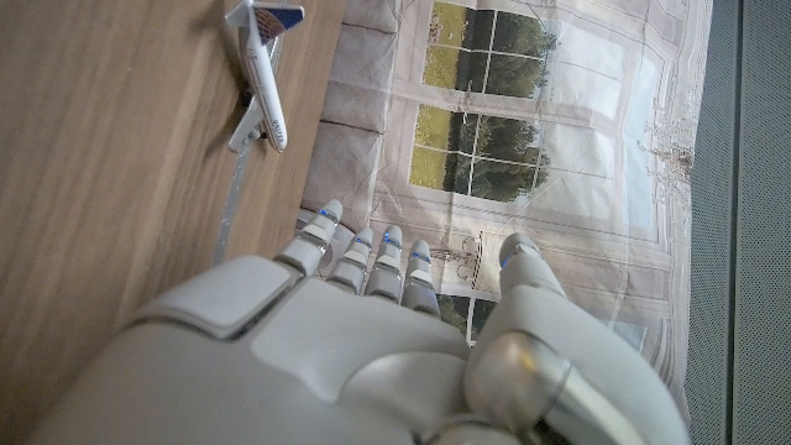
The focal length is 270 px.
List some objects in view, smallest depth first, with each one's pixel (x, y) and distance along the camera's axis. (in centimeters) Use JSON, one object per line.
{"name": "toy airplane", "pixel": [260, 24], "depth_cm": 16.5}
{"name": "printed fabric backdrop", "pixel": [570, 125], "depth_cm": 55.0}

